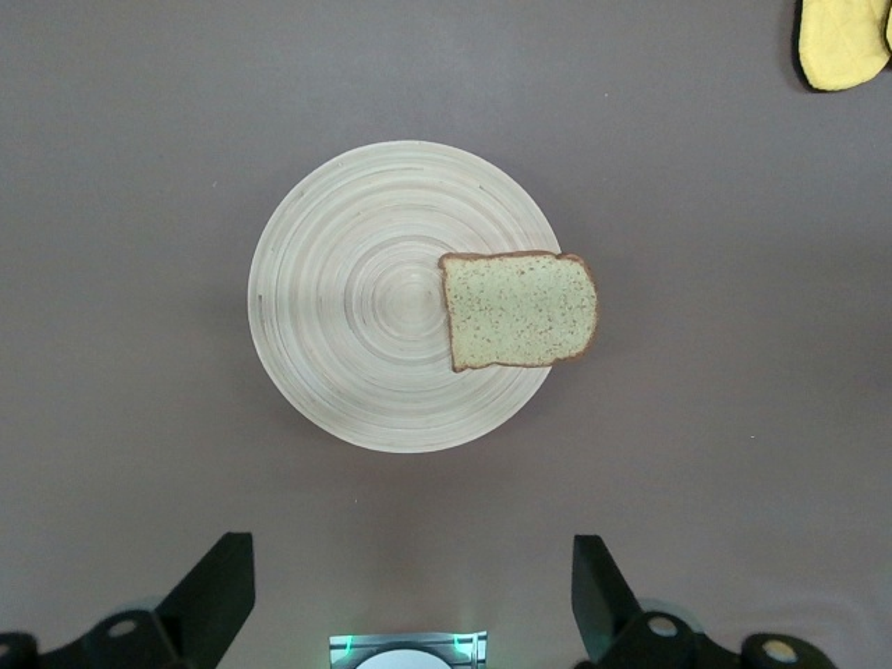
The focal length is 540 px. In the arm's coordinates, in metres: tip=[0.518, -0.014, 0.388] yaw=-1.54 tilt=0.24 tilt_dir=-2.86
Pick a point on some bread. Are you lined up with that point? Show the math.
Bread: at (521, 310)
Spot straight below the gripper: (414, 279)
Gap right in the image ≈ 0.098 m
Gap up in the image ≈ -0.023 m
Image right, in the arm's axes = (cos(yaw), sin(yaw)) = (cos(-1.54), sin(-1.54)) = (0.031, -1.000)
Image up, in the arm's axes = (-sin(yaw), cos(yaw)) = (1.000, 0.031)
Move = gap right × image right + gap up × image up = 0.098 × (0.031, -1.000) + (-0.023) × (1.000, 0.031) = (-0.020, -0.099) m
Goal = tip + move = (0.518, -0.014) + (-0.020, -0.099) = (0.498, -0.113) m
Distance to move = √((-0.020)² + (-0.099)²) = 0.101 m
Lined up (within 0.02 m)? 0.101 ≥ 0.02, so no
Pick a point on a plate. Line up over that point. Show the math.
Plate: at (344, 285)
Spot straight below the gripper: (414, 279)
Gap right in the image ≈ -0.067 m
Gap up in the image ≈ -0.002 m
Image right, in the arm's axes = (cos(yaw), sin(yaw)) = (cos(-1.54), sin(-1.54)) = (0.031, -1.000)
Image up, in the arm's axes = (-sin(yaw), cos(yaw)) = (1.000, 0.031)
Move = gap right × image right + gap up × image up = -0.067 × (0.031, -1.000) + (-0.002) × (1.000, 0.031) = (-0.004, 0.067) m
Goal = tip + move = (0.518, -0.014) + (-0.004, 0.067) = (0.514, 0.053) m
Distance to move = √((-0.004)² + 0.067²) = 0.067 m
Lined up already (within 0.02 m)? 0.067 ≥ 0.02, so no
